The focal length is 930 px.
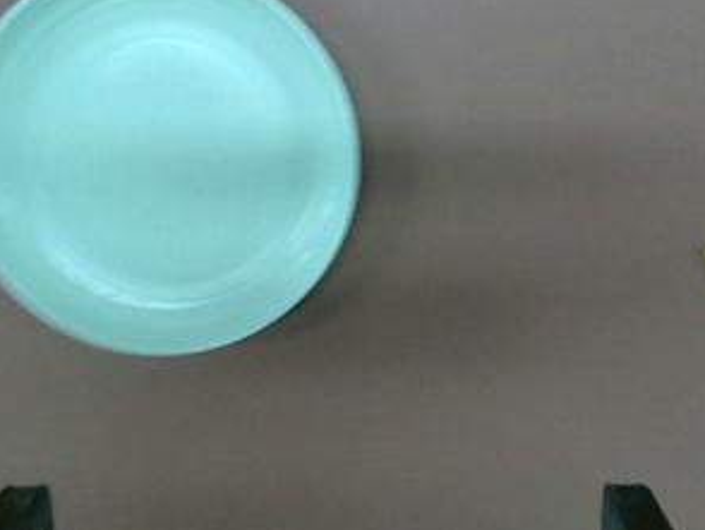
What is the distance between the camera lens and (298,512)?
0.535 meters

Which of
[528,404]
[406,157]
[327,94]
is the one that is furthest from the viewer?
[528,404]

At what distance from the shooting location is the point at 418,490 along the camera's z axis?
1.739ft

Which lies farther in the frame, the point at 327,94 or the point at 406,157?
the point at 406,157

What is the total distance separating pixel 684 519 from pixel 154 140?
1.174ft

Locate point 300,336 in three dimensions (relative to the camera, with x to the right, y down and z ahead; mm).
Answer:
(-27, 37, 506)

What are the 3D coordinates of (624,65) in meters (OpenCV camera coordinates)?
(0.139, -0.101, 0.461)

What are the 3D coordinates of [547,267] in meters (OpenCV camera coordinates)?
(0.104, 0.001, 0.492)

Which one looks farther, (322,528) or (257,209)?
(322,528)

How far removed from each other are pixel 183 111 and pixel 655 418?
30.3 centimetres

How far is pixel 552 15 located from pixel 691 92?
83mm

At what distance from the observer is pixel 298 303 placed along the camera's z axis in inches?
18.87

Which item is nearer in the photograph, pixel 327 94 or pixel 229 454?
pixel 327 94

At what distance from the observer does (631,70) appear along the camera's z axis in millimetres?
461

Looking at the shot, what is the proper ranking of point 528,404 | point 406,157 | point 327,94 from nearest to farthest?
point 327,94
point 406,157
point 528,404

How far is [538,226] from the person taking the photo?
0.486 metres

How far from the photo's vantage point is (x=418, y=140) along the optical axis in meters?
0.474

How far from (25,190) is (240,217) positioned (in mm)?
109

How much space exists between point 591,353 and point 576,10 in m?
0.183

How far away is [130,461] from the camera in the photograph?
52.9cm

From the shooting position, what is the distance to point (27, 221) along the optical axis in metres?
0.476

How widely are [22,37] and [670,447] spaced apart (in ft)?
1.321

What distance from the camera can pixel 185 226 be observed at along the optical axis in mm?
483
